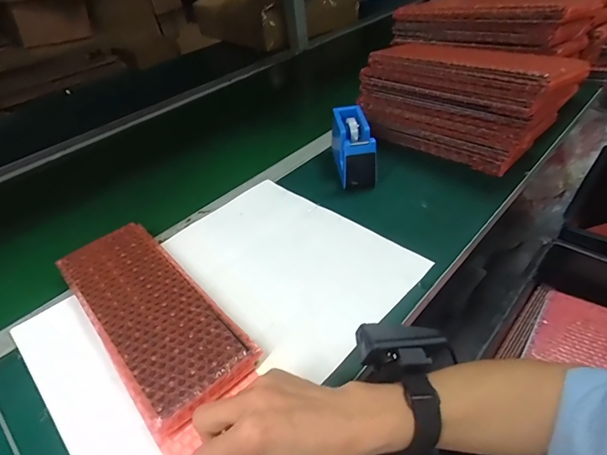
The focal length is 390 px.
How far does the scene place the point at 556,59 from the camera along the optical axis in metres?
0.523

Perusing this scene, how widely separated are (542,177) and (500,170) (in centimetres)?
87.3

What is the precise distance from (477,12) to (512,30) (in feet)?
0.213

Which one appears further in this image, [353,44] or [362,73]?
[353,44]

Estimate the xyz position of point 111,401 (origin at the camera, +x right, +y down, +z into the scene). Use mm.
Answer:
(-181, 164, 368)

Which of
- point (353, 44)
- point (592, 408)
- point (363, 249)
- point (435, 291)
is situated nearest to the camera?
point (592, 408)

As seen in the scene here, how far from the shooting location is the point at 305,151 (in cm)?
69.2

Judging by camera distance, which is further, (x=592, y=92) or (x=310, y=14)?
(x=310, y=14)

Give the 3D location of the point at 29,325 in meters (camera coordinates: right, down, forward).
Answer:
(-0.307, 0.110, 0.437)

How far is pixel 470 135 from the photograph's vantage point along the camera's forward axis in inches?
23.14

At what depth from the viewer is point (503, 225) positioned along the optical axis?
4.311 ft

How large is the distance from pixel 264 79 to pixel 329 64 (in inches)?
8.41

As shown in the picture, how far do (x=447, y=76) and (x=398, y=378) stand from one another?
1.446 ft

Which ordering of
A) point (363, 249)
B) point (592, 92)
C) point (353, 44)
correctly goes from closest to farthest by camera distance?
point (363, 249), point (592, 92), point (353, 44)

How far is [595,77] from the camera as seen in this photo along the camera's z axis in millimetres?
780

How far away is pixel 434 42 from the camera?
0.688 meters

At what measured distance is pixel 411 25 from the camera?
0.709 metres

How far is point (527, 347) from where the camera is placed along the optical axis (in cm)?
72.1

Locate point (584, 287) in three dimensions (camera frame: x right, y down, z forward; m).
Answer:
(0.560, 0.120, 0.797)

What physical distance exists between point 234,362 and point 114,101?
1.350m

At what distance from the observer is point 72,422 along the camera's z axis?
0.351m

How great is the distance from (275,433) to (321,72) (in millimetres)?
1218
